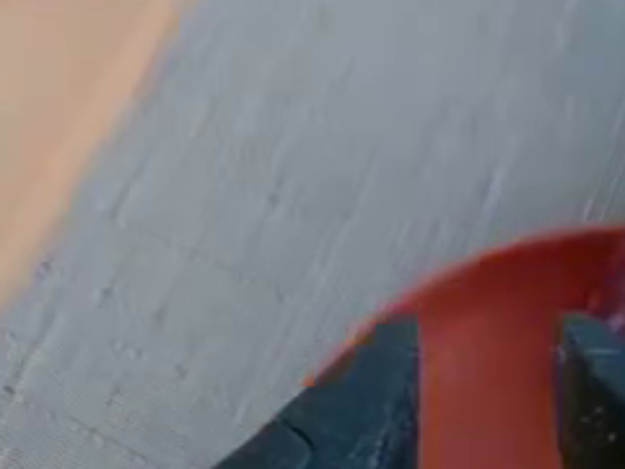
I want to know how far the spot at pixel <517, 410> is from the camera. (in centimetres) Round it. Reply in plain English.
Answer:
The distance between the lens and the spot at pixel <517, 410> is 21 cm.
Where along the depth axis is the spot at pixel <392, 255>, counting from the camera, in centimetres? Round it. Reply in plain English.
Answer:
The distance between the lens and the spot at pixel <392, 255> is 24 cm.
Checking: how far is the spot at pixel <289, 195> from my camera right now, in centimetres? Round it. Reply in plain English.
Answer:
In this image, the depth of the spot at pixel <289, 195> is roughly 25 cm.
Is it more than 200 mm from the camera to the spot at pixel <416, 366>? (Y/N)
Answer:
N
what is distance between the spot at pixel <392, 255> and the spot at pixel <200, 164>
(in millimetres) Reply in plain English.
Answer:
The distance of the spot at pixel <392, 255> from the spot at pixel <200, 164> is about 65 mm.
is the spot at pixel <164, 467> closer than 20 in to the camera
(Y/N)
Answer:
Y
